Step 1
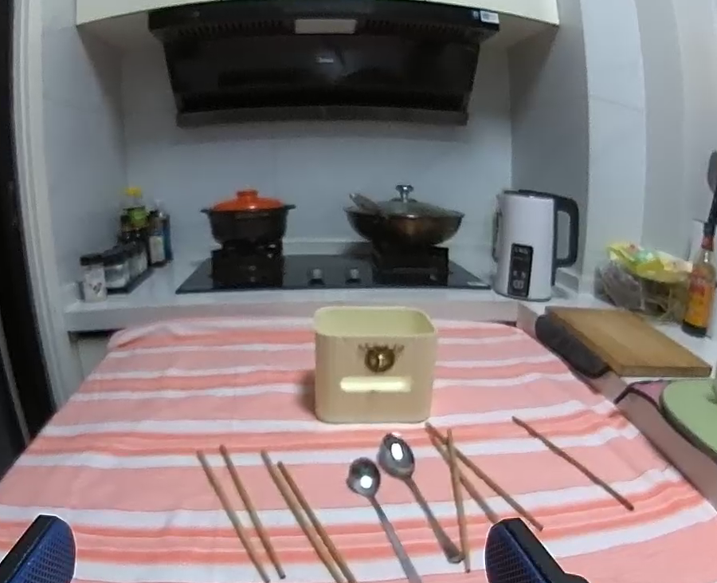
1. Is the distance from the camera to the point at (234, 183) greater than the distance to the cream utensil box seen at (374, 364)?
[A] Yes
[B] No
A
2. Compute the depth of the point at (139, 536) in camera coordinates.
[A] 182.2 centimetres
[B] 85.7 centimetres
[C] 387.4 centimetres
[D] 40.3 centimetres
D
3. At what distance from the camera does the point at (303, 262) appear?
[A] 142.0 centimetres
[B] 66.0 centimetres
A
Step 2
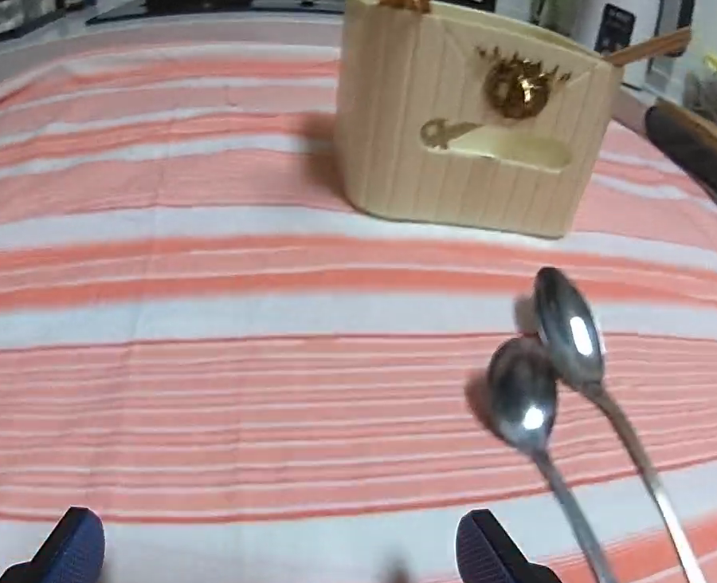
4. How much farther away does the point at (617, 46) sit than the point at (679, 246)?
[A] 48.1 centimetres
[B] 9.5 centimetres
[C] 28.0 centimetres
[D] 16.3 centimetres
C
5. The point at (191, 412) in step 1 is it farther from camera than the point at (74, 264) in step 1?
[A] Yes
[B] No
B
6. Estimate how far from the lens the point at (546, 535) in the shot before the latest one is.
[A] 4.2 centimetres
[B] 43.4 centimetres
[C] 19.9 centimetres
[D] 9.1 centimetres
B
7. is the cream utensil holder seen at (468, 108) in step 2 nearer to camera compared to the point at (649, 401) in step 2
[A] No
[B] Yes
A
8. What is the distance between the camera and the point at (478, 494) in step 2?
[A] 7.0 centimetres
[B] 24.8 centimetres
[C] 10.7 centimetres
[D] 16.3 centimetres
D
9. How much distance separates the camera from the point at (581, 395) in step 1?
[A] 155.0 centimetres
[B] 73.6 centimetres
B
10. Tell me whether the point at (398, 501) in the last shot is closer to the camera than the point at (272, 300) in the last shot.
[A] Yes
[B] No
A
